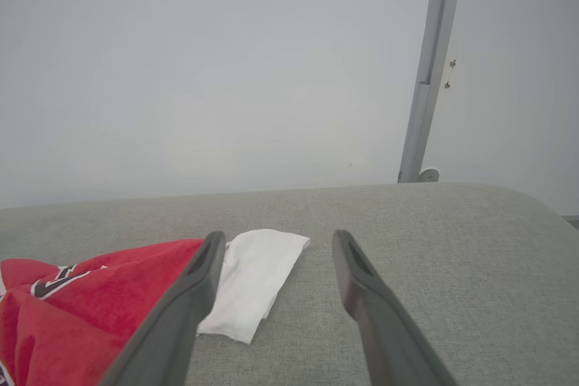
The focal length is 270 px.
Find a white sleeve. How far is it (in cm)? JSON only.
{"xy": [265, 250], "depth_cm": 26.6}
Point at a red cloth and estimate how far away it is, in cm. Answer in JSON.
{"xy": [43, 336], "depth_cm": 15.9}
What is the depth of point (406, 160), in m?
0.579
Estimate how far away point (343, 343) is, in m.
0.209
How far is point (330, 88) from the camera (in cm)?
47.5
